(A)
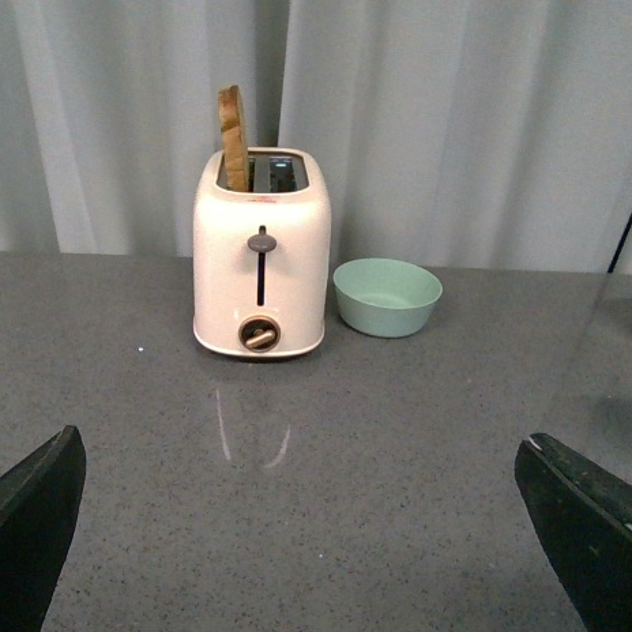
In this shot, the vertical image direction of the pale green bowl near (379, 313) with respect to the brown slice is down.
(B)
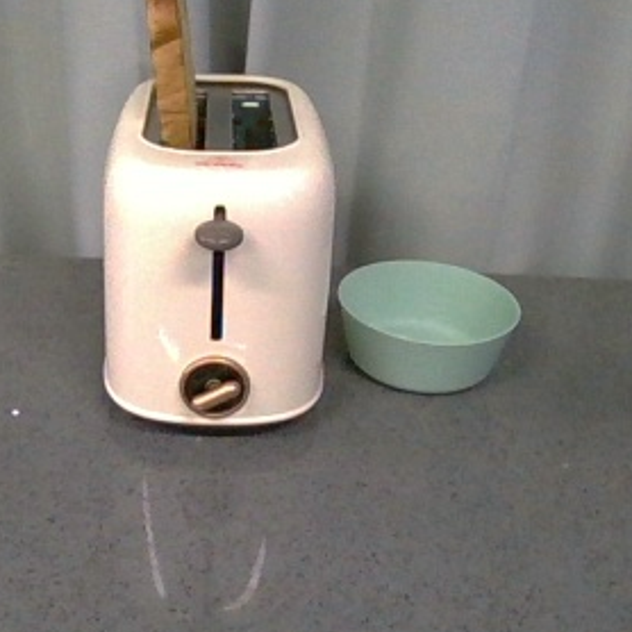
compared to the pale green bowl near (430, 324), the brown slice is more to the left in this shot.
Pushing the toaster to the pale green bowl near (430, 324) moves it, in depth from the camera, farther
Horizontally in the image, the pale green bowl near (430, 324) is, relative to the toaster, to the right.
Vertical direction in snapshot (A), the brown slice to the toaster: down.
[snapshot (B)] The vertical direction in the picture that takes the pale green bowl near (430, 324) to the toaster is up.
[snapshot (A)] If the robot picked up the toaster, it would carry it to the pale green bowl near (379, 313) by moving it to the right in the frame.
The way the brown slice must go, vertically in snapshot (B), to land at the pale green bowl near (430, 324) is down.
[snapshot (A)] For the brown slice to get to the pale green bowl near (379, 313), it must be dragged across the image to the right.
